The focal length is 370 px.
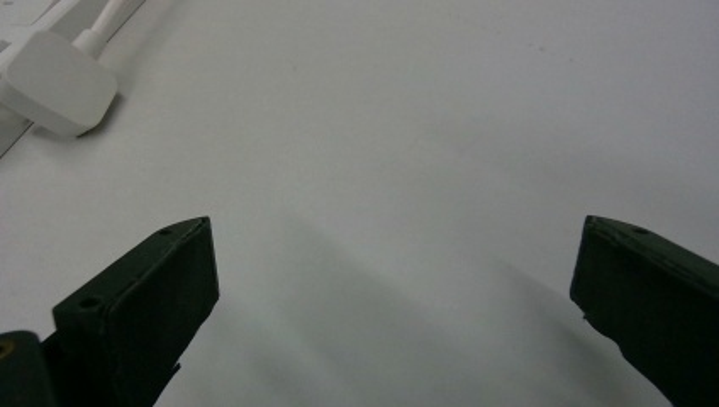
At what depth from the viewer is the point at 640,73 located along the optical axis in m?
0.153

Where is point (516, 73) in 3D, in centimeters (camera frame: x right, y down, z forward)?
(6.9, -5.7, 16.1)

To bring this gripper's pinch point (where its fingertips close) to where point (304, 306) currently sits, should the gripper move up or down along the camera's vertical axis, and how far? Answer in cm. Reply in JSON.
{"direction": "down", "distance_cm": 2.5}

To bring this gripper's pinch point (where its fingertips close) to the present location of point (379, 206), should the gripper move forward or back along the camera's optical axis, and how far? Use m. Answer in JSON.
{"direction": "forward", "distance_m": 0.018}

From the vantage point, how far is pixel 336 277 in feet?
0.386

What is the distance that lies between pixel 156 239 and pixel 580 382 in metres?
0.107

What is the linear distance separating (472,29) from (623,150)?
0.092m

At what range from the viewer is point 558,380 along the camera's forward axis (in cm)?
9.5

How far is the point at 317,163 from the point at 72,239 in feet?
0.318

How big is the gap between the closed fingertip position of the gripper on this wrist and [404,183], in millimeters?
27

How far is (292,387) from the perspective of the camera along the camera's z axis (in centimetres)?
10.1

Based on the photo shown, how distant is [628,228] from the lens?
0.246ft

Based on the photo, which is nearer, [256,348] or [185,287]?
[185,287]

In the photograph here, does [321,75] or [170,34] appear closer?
[321,75]

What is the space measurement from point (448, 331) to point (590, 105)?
0.358 ft

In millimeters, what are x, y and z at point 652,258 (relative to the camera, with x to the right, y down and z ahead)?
(53, 10, 66)

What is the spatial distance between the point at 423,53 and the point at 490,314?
0.125 meters

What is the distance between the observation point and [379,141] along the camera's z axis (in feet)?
0.484

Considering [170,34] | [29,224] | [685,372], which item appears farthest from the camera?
[170,34]

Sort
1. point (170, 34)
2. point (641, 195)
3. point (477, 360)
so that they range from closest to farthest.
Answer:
point (477, 360)
point (641, 195)
point (170, 34)

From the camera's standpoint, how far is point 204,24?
0.699 feet

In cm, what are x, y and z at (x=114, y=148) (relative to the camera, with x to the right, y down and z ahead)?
(-10.9, -2.4, 16.3)

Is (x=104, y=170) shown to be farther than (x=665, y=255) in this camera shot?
Yes

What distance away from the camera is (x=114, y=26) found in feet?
0.618

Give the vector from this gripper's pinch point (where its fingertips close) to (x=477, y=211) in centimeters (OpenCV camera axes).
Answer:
(3.1, -0.4, 1.3)

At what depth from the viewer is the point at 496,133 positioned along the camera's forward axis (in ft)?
0.471

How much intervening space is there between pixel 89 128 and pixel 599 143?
211mm
